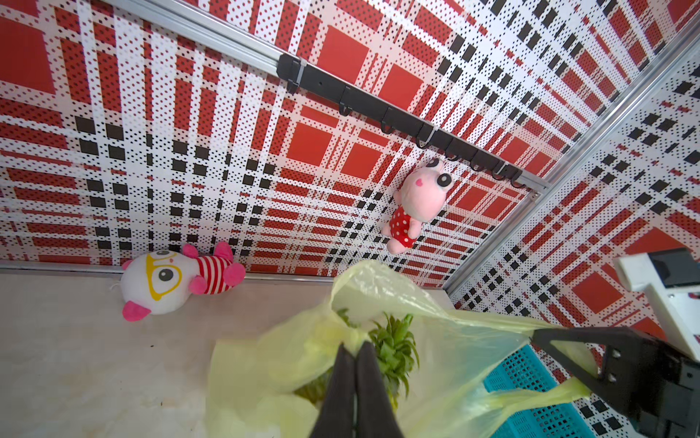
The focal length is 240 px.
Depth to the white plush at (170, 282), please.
428 mm
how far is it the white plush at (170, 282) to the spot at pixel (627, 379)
603 mm
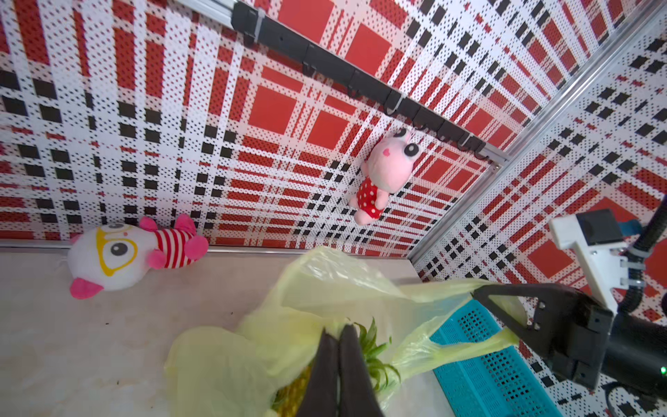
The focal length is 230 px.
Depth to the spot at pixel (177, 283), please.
467 mm
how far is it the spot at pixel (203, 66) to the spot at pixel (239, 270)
393 mm
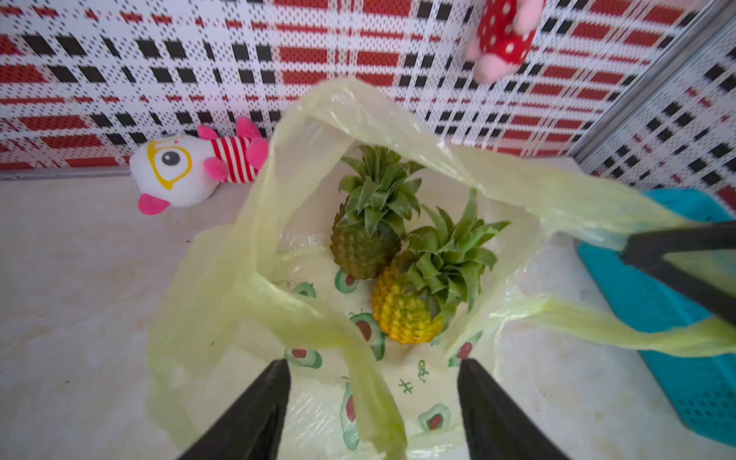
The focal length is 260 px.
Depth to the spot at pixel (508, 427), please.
65 mm
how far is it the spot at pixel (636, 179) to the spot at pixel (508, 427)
772 mm
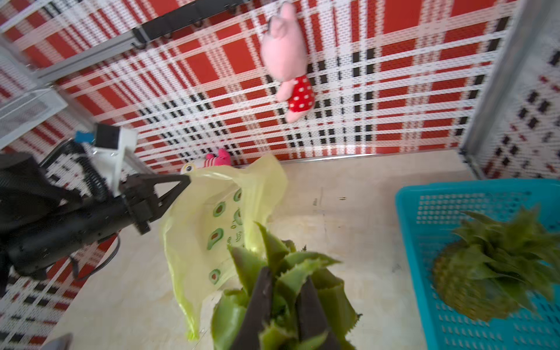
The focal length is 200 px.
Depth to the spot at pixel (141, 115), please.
690 mm
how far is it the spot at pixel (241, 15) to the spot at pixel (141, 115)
501 mm
